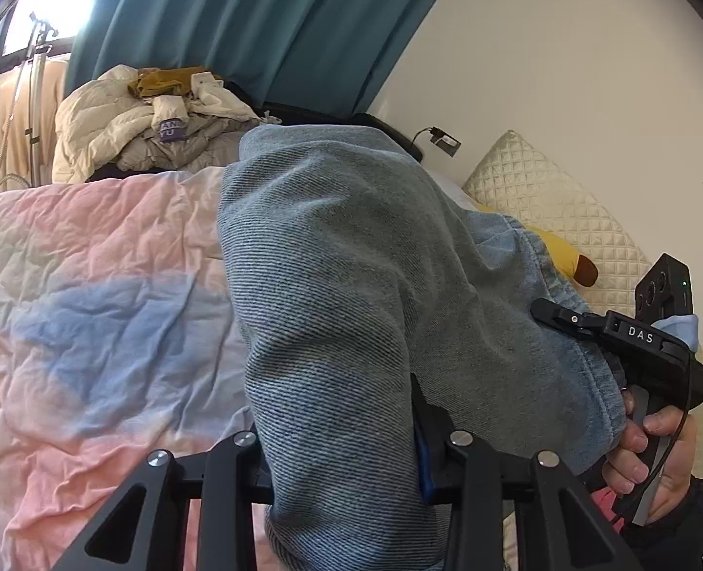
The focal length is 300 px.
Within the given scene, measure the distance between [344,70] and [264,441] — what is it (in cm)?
189.5

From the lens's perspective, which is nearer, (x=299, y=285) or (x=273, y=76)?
(x=299, y=285)

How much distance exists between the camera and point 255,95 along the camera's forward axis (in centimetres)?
129.1

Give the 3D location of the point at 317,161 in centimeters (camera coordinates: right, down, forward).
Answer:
(-1.4, -5.1, 11.5)

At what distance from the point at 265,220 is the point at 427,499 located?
0.328 feet

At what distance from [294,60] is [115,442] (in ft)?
5.62

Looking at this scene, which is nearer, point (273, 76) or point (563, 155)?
point (563, 155)

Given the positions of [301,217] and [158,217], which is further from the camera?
[158,217]

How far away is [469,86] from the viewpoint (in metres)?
1.18

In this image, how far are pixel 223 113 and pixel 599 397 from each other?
48.30 inches

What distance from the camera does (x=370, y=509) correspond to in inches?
2.41

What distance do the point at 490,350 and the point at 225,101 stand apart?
3.887ft

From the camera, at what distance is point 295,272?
0.291 feet

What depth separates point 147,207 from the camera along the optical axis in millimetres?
459

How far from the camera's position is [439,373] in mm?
136

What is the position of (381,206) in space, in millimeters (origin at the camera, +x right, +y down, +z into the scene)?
(13, -33, 123)

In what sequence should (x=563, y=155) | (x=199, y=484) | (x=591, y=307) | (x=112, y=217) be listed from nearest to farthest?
(x=199, y=484) → (x=112, y=217) → (x=591, y=307) → (x=563, y=155)

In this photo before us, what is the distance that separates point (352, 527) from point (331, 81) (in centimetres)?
189.5

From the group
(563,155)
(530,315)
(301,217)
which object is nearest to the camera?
(301,217)

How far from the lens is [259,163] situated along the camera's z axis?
114 millimetres

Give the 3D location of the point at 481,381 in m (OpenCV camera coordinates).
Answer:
(0.071, 0.051, 0.146)

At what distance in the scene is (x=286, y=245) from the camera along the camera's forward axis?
9.3cm

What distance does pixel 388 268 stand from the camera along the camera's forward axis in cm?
11.1
